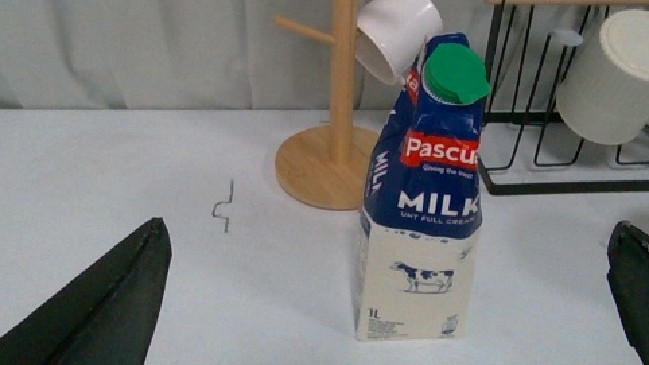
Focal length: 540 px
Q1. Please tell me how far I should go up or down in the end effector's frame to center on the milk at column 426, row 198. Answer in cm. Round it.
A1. down: 11 cm

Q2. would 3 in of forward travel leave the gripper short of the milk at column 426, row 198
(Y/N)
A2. Y

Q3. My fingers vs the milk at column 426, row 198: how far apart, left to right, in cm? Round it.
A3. right: 4 cm

